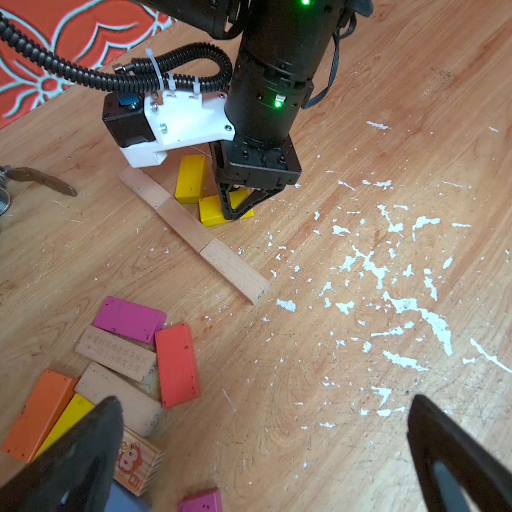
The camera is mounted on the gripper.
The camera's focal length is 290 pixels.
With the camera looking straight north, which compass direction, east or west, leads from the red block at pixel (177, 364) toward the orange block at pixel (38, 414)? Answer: west
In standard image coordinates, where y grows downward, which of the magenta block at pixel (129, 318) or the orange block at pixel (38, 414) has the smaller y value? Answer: the magenta block
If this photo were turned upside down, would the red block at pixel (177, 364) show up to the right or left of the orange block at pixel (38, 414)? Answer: left
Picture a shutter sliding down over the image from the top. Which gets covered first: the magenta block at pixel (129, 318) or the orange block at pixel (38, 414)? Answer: the magenta block
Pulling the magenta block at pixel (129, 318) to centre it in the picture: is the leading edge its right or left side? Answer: right
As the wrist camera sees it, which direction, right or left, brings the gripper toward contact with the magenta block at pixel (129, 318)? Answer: left
